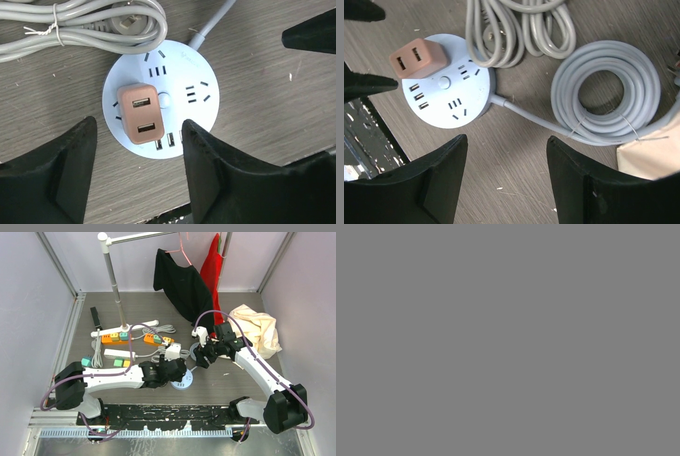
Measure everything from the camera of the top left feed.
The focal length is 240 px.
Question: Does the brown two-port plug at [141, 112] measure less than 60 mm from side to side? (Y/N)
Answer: Y.

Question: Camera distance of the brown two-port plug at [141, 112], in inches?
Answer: 6.6 in.

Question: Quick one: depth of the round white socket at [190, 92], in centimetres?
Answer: 21.9 cm.

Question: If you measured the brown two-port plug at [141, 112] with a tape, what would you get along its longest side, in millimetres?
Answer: 41 mm.

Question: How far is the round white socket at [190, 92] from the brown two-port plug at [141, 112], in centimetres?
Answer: 7.0 cm.

